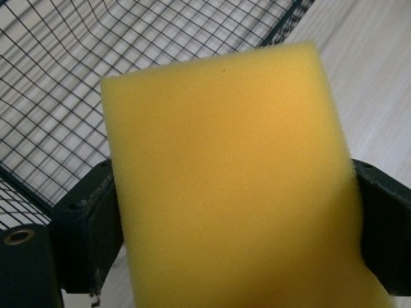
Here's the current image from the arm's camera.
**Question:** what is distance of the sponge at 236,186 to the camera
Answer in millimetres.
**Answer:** 77mm.

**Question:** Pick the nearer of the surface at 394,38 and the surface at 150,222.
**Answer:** The surface at 150,222.

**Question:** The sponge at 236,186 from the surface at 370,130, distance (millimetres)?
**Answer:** 214mm.

